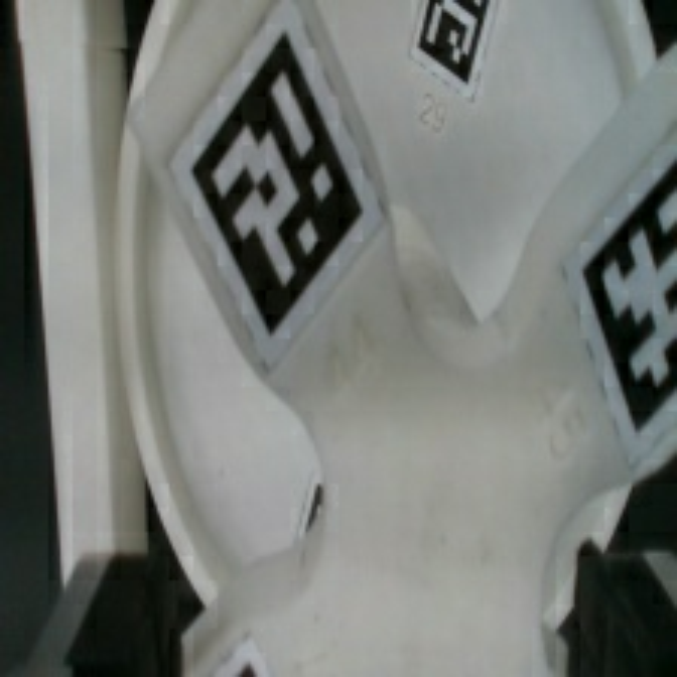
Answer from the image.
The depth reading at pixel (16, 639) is 8.6 in.
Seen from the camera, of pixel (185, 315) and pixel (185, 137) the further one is pixel (185, 315).
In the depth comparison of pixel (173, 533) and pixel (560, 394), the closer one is pixel (560, 394).
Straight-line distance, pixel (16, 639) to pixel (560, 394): 9.5 in.
